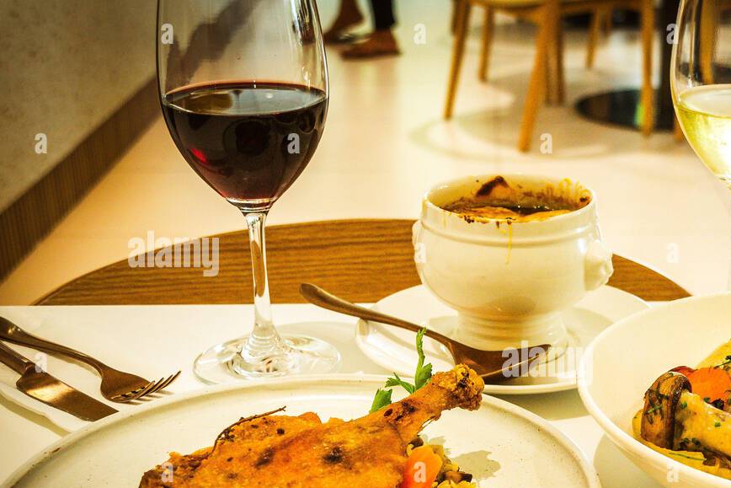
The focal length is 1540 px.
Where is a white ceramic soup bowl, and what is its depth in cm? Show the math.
Location: (510, 261)
Endpoints: (416, 252), (611, 268)
Size in pixels = √((611 − 416)² + (268 − 252)²) = 196 px
Real size ≈ 10.9 cm
Depth = focal length × real size ÷ size in pixels = 1540 × 10.9 ÷ 196 = 85.6 cm
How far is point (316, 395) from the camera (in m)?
0.77
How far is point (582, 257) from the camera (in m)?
0.86
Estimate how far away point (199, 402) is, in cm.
75.3
